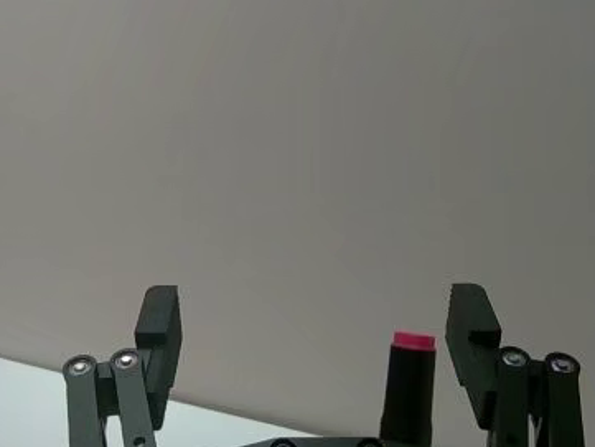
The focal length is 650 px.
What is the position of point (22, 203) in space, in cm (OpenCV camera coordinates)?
(-24.8, -1.8, 57.3)

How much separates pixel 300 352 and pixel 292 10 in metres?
0.222

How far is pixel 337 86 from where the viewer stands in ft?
1.199

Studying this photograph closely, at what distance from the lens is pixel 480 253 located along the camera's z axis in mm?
351

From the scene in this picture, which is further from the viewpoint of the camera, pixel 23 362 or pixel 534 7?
pixel 23 362

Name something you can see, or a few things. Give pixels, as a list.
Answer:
- red cap (414,342)

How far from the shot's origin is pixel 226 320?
47.4 centimetres

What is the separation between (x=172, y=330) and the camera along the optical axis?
6.44 inches

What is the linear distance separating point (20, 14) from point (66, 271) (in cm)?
22.1

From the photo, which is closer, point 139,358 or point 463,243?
point 139,358

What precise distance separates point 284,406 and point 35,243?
27.6cm

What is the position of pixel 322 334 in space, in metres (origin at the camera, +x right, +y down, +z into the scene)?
(0.016, 0.071, 0.428)

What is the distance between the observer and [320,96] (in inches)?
14.71

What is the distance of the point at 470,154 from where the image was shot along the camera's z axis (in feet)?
1.104

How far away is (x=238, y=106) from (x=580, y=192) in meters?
0.206

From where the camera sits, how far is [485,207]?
0.341 meters

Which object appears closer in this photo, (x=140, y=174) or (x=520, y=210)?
(x=520, y=210)

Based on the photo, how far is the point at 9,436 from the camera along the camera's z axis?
20.28 inches
